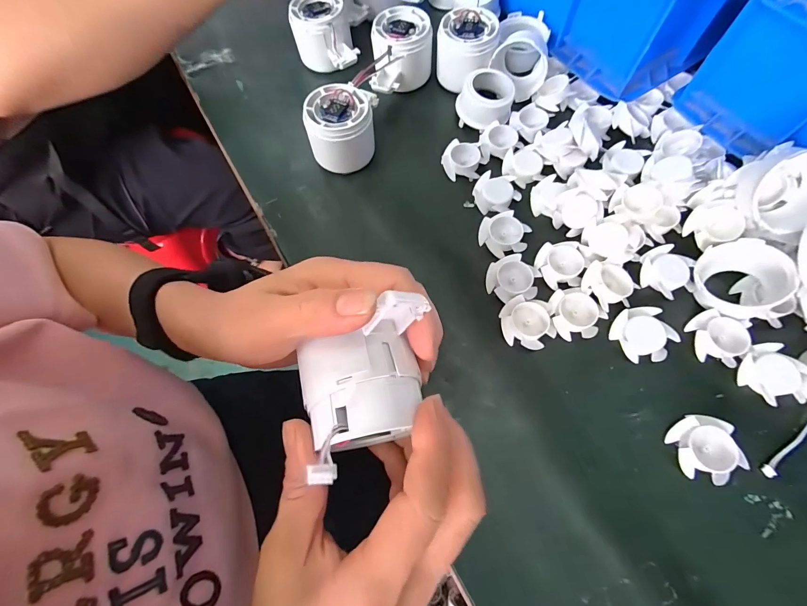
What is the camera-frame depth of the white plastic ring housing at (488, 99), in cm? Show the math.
Edges: (484, 68), (484, 129)
Real size across the view ≈ 5.9 cm
Apparent size = 129 − 68 = 61 px
Focal length ≈ 350 px
Distance from the camera = focal length × real size / apparent size = 350 × 5.9 / 61 = 33.9 cm
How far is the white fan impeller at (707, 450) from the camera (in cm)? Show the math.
Edges: (686, 415), (727, 483)
Real size across the view ≈ 5.2 cm
Apparent size = √((727 − 686)² + (483 − 415)²) = 79 px
Distance from the camera = focal length × real size / apparent size = 350 × 5.2 / 79 = 23.0 cm
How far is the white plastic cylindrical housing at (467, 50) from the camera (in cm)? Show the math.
Edges: (459, 8), (459, 92)
Real size across the view ≈ 8.4 cm
Apparent size = 92 − 8 = 84 px
Distance from the camera = focal length × real size / apparent size = 350 × 8.4 / 84 = 35.0 cm
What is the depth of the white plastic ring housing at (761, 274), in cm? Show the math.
Edges: (693, 280), (799, 280)
Real size across the view ≈ 7.9 cm
Apparent size = 799 − 693 = 106 px
Distance from the camera = focal length × real size / apparent size = 350 × 7.9 / 106 = 26.1 cm
